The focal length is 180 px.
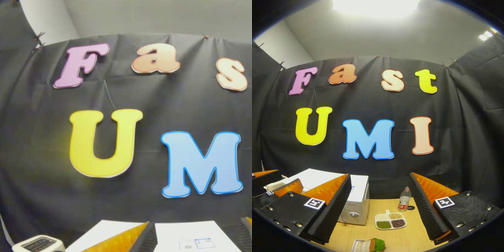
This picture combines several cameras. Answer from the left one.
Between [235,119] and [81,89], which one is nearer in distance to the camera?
[235,119]

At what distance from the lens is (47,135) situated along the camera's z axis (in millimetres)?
809

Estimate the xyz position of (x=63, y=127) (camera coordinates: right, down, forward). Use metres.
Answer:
(-0.302, 0.002, 0.814)

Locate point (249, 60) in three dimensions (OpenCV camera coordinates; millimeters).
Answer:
(696, -492, 815)

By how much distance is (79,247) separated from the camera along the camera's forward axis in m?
0.346

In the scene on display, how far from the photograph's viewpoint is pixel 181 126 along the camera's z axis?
28.81 inches

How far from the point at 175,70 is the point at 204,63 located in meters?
0.178

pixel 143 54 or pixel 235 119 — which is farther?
pixel 143 54

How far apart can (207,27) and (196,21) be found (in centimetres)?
17.0

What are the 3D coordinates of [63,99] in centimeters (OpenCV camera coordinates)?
(-33.7, -15.6, 87.9)

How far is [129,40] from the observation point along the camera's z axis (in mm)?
979

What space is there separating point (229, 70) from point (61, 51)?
1043mm

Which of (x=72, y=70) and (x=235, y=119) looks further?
(x=72, y=70)

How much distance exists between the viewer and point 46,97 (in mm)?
904

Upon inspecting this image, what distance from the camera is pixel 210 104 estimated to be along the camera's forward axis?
74.0 cm

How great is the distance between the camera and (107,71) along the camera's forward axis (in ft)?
2.955

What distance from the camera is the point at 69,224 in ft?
2.114

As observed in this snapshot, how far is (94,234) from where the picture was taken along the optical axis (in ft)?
1.476

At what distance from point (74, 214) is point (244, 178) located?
76.6 cm

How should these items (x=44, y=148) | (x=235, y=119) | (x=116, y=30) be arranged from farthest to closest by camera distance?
(x=116, y=30) → (x=44, y=148) → (x=235, y=119)

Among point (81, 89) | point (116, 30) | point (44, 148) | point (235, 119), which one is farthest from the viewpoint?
point (116, 30)

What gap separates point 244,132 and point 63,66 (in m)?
1.064

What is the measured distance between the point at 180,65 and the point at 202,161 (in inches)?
22.02
